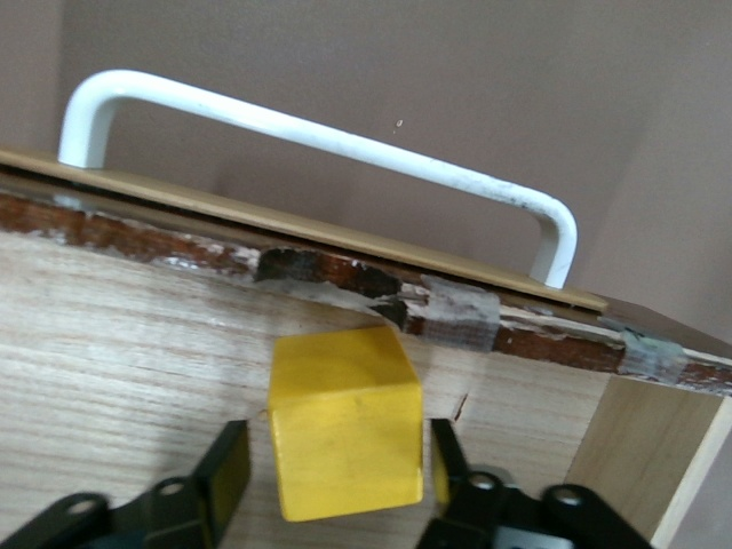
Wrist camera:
d(the surface at (110,88), the surface at (96,315)): 3.4 in.
the surface at (681,223) depth (from camera): 12.9 in.
lens-to-surface at (507,331) distance: 4.6 in.
the surface at (110,88) camera range: 4.7 in.
distance from camera to the surface at (678,153): 12.1 in.
the surface at (466,430) distance from lens: 8.2 in.
nearest pick (the surface at (96,315), the surface at (494,470)): The surface at (494,470).
line length the surface at (466,430) to the surface at (681,223): 9.7 in.
